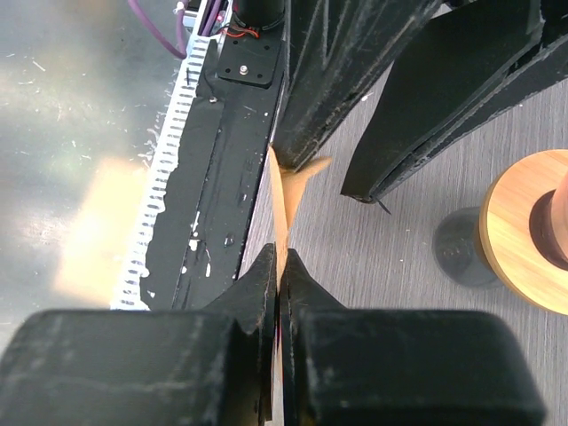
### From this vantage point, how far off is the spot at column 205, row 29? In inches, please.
The spot at column 205, row 29 sits about 17.5 inches away.

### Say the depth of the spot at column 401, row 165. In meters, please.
Close to 0.123 meters.

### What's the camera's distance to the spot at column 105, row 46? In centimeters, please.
Its depth is about 44.2 centimeters.

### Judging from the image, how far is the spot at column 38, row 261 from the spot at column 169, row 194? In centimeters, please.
They're about 16.5 centimeters apart.

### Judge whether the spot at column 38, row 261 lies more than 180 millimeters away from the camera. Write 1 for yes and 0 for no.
1

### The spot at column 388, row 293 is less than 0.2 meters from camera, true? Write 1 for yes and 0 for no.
0

